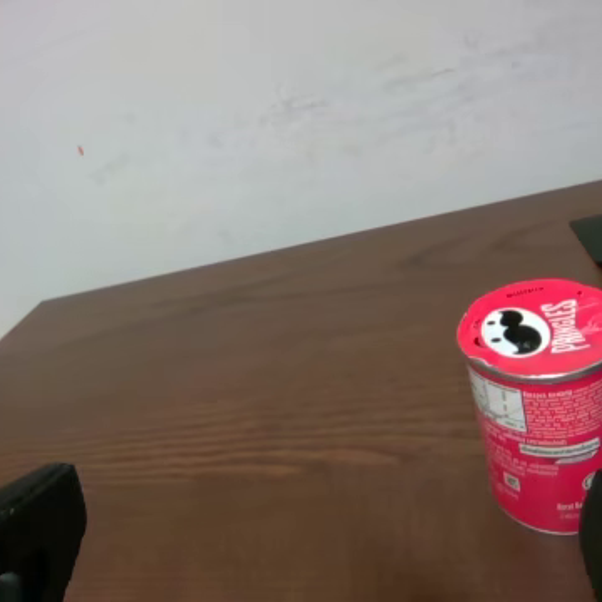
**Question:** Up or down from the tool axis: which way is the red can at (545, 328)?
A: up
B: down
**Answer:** B

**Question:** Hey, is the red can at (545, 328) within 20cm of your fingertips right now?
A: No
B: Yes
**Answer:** B

